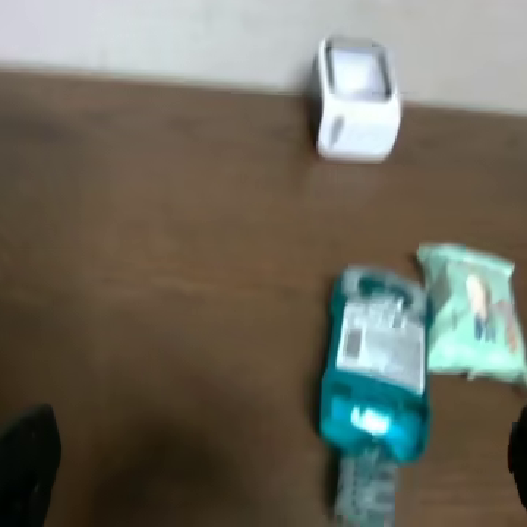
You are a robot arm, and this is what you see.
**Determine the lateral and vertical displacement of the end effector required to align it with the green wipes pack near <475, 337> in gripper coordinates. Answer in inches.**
5.5in to the right and 4.9in down

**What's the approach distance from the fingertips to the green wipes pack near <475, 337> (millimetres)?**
212mm

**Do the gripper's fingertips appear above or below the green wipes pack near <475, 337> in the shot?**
below

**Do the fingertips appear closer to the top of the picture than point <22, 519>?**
yes

